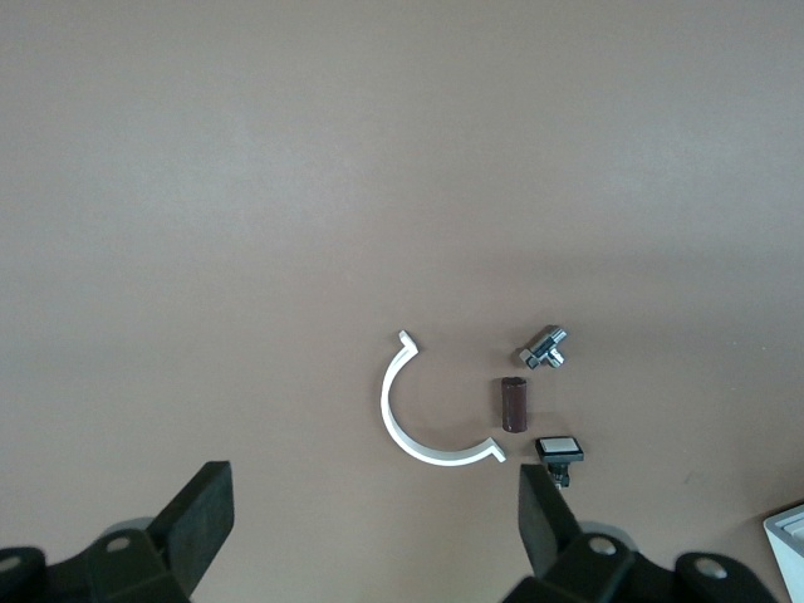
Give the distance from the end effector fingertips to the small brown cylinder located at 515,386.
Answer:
16.8 inches
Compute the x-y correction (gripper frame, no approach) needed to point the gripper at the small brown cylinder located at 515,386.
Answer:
right by 5.4 inches, down by 2.6 inches
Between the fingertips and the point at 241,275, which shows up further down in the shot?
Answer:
the fingertips
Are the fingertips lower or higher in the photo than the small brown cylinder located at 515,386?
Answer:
lower
